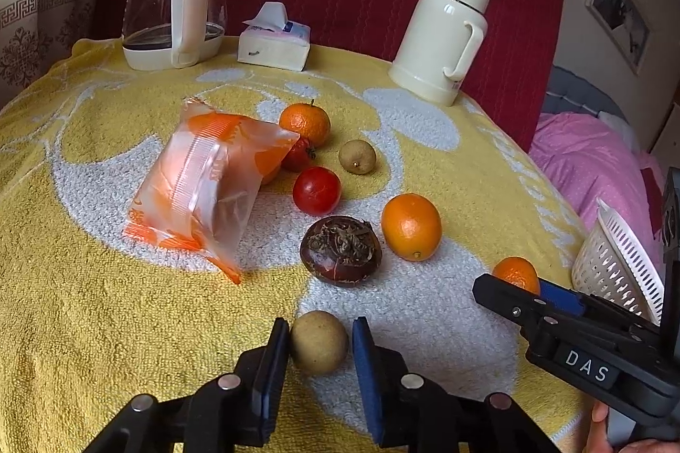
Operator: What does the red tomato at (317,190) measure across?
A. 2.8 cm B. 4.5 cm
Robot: A.
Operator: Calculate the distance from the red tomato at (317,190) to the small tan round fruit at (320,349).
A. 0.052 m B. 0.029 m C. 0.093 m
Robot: C.
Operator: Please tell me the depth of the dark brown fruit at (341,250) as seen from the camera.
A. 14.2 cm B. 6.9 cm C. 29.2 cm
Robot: A.
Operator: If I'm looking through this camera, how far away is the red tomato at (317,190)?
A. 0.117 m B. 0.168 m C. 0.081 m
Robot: B.
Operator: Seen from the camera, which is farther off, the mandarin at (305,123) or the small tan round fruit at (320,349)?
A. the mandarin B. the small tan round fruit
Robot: A.
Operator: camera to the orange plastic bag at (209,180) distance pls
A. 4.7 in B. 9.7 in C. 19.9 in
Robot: A.
